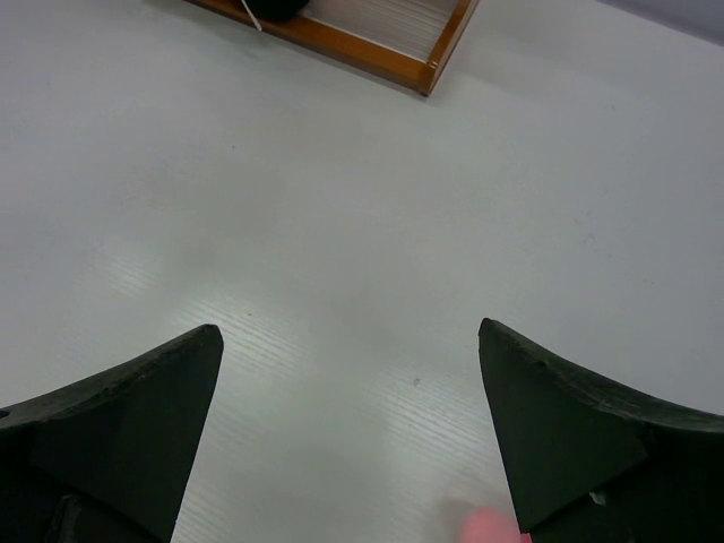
Input: Say the depth of the spot at pixel [449, 204].
Output: Estimated at 15.3 inches.
Input: Depth to the spot at pixel [72, 277], please.
Output: 14.0 inches.
Input: Could you estimate how far the spot at pixel [123, 39] is from the camera?
Output: I'd say 17.2 inches.
Input: The spot at pixel [488, 473] to the table near [339, 170], how far?
Output: approx 10.7 inches
Input: Compute the depth of the table near [339, 170] in camera coordinates.
Output: The camera is 15.6 inches from the table near [339, 170].
Input: What is the distance between the camera and the spot at pixel [488, 473]?
Output: Estimated at 12.5 inches.
